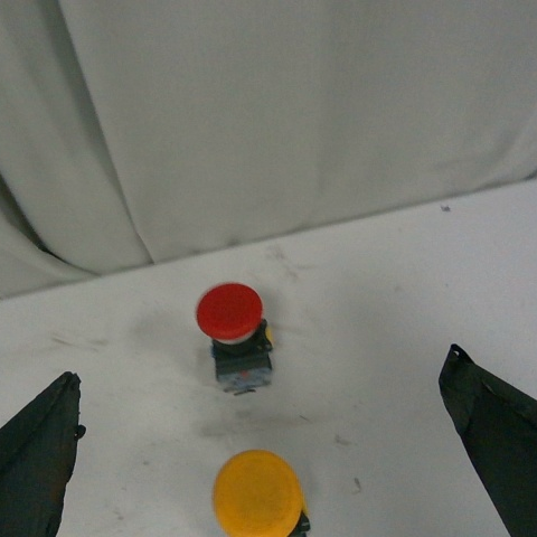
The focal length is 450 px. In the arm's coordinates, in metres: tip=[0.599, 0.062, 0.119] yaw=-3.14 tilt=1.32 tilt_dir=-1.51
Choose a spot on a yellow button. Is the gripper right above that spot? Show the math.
Yellow button: pixel (258, 490)
Where the gripper would land: (282, 522)
Offset right in the image ≈ -0.008 m
Offset up in the image ≈ 0.013 m
Image right, in the arm's axes = (cos(yaw), sin(yaw)) = (cos(-3.14), sin(-3.14)) = (-1.000, -0.002)
Image up, in the arm's axes = (-sin(yaw), cos(yaw)) = (0.002, -1.000)
Move = offset right × image right + offset up × image up = -0.008 × (-1.000, -0.002) + 0.013 × (0.002, -1.000) = (0.008, -0.013) m
Goal = tip + move = (0.599, 0.062) + (0.008, -0.013) = (0.607, 0.049) m
Distance to move = √(0.008² + (-0.013)²) = 0.015 m
Lined up (within 0.02 m)? 0.015 < 0.02, so yes
